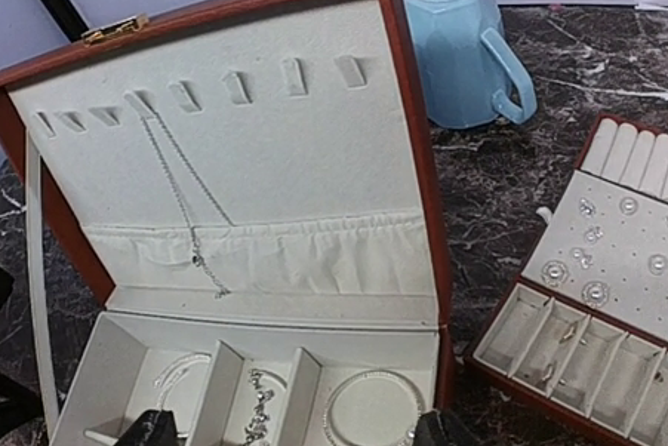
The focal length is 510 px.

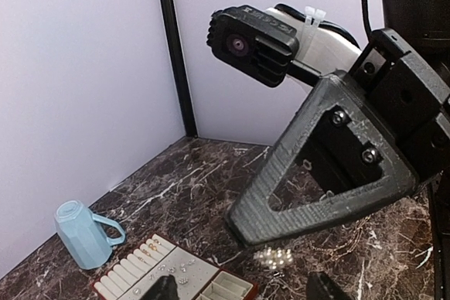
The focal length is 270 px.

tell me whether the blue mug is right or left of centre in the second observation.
left
